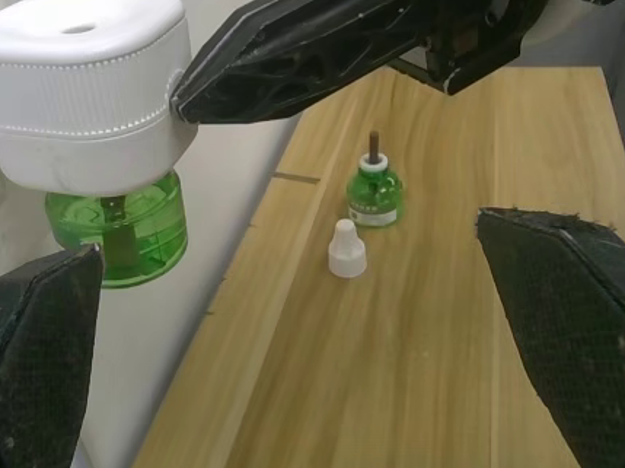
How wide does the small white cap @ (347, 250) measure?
2.7 cm
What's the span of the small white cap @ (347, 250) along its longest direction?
4.2 cm
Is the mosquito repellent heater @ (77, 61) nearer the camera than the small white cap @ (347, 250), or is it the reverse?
the mosquito repellent heater
